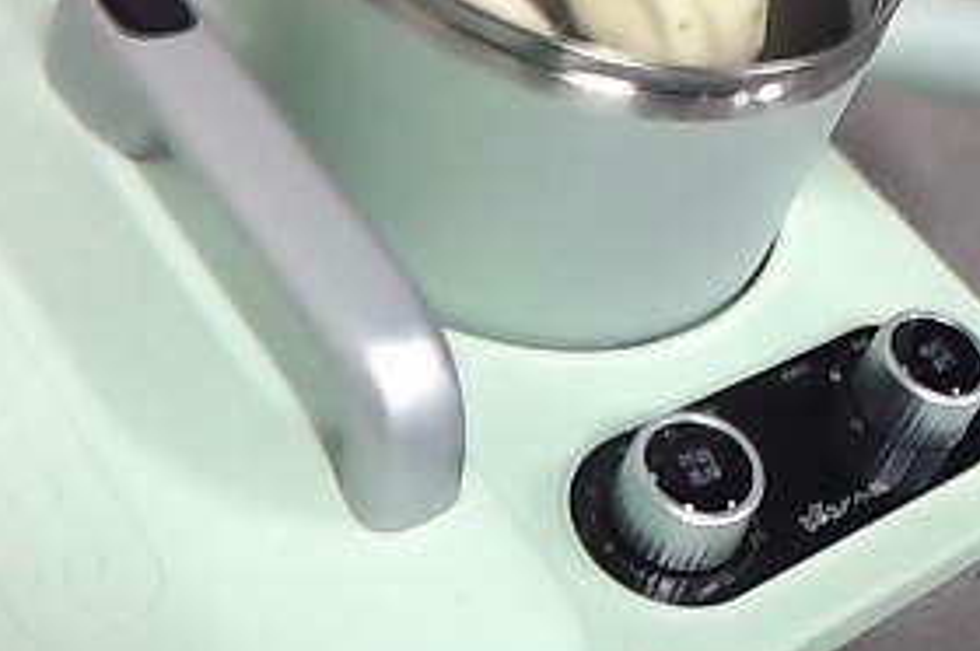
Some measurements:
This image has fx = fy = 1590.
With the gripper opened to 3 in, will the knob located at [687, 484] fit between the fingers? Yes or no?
Yes
